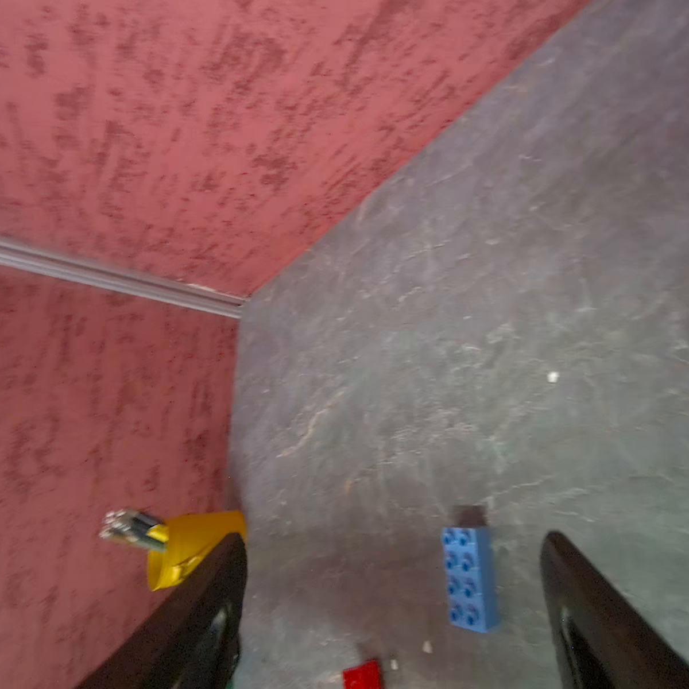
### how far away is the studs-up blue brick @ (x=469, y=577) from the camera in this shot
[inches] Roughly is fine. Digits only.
11

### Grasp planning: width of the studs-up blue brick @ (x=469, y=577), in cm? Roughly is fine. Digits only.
4

